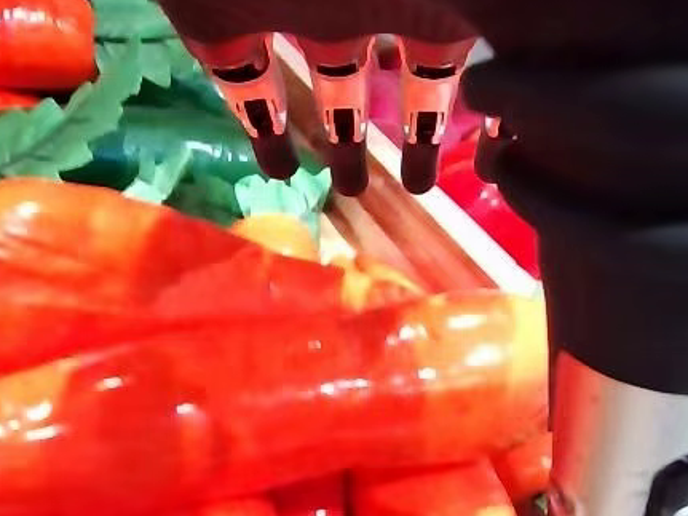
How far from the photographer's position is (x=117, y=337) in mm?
85

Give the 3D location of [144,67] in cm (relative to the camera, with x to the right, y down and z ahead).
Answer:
(-8.3, -7.9, 22.4)

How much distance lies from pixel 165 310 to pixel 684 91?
0.081 metres

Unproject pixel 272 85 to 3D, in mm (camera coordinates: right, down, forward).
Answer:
(-18, -43, 130)

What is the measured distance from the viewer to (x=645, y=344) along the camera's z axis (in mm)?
57

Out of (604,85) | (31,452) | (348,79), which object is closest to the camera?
(604,85)

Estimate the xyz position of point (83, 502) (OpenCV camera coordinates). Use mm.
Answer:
(-39, 37, 75)

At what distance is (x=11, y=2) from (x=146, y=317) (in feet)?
0.603

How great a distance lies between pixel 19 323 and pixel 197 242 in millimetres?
31

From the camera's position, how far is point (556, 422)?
74 millimetres

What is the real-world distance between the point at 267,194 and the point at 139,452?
0.456 feet

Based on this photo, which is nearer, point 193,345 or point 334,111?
point 193,345

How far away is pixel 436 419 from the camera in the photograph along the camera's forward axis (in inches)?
3.80

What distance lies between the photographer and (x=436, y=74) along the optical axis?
0.430 ft

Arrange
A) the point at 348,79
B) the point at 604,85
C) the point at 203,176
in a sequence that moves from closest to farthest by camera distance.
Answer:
1. the point at 604,85
2. the point at 348,79
3. the point at 203,176

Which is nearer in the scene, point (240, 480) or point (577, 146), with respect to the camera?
point (577, 146)

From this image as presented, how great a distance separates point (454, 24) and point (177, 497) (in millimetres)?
99

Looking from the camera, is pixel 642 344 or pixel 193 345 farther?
pixel 193 345

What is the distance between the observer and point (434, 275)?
0.213 meters

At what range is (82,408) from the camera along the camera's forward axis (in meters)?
0.075

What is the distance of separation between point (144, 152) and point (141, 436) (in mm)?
140

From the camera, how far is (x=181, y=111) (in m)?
0.222

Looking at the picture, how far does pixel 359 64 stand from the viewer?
13.6 centimetres
